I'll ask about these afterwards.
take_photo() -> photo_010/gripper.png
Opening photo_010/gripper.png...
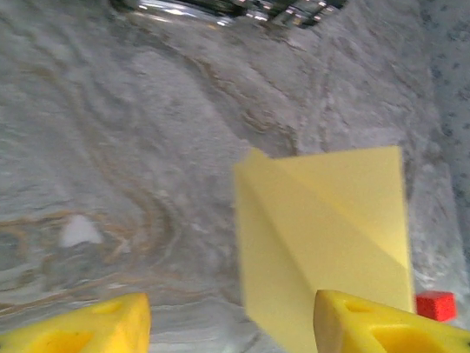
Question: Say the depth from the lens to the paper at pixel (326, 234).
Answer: Looks like 172 mm.

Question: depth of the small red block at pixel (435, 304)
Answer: Roughly 391 mm.

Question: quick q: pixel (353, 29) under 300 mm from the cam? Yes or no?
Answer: No

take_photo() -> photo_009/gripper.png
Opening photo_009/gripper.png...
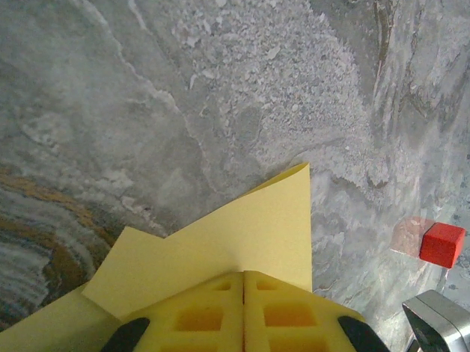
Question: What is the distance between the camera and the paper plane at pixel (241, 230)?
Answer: Roughly 89 mm.

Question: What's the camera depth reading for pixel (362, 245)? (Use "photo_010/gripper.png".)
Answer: Depth: 169 mm.

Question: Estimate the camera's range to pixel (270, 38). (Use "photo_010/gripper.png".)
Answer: I'd estimate 324 mm.

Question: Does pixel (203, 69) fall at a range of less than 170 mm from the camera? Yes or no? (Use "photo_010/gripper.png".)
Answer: No

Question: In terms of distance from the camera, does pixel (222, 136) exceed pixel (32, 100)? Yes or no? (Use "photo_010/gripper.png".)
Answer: Yes

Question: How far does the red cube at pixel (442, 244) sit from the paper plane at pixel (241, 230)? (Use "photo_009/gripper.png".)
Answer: About 309 mm.

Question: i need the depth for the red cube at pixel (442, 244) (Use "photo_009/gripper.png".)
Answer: I'd estimate 302 mm.

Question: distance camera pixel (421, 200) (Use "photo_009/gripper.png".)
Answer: The depth is 273 mm.

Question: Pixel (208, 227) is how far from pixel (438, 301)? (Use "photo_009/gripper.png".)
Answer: It comes to 184 mm.

